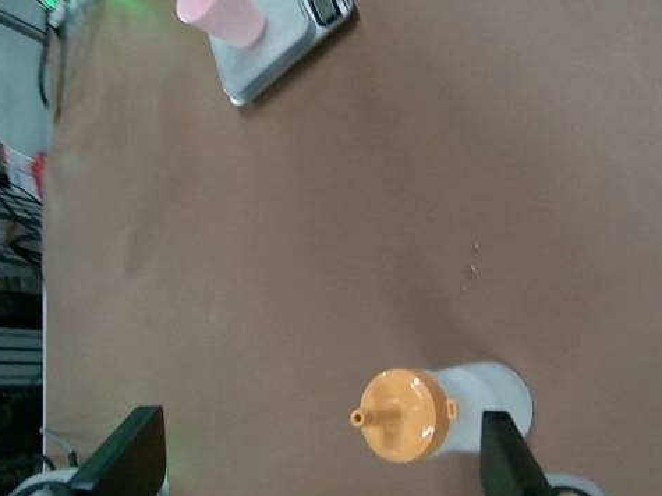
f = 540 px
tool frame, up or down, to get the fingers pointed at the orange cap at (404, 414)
down
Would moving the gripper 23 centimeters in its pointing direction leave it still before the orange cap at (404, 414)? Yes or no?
no
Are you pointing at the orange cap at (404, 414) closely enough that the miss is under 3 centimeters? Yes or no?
no
